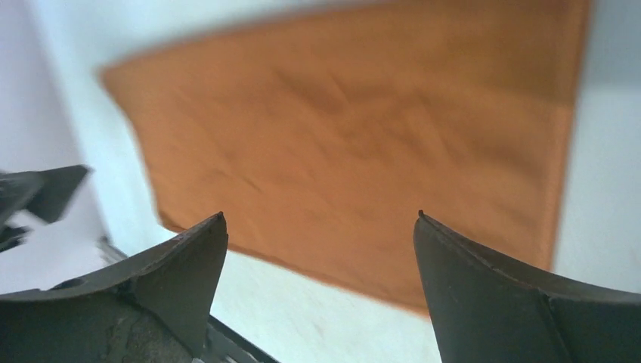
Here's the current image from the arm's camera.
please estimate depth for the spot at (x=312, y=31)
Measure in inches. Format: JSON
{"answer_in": 9.0}
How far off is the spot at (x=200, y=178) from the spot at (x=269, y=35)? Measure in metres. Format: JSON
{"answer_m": 0.197}
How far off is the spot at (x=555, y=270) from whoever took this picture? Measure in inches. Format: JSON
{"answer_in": 7.6}
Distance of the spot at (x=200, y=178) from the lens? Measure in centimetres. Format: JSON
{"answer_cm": 38.1}
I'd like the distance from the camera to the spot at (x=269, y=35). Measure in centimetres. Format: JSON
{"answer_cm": 25.1}
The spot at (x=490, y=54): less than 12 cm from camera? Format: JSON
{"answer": false}
